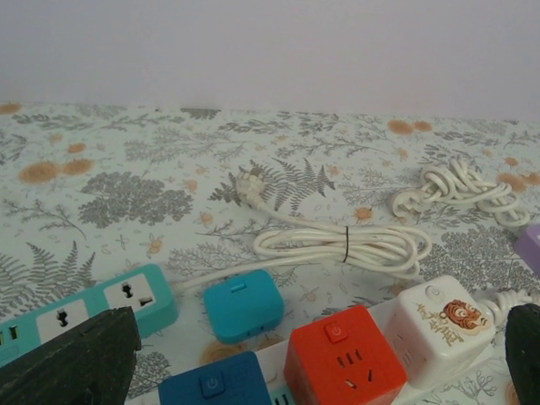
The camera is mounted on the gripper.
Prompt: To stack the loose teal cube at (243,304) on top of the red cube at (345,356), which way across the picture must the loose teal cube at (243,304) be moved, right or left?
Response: right

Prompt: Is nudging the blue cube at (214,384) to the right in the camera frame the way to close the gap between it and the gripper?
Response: yes

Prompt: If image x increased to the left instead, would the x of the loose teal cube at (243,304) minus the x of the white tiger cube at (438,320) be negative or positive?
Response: positive

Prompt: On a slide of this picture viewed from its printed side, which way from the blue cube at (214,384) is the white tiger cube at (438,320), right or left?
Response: right

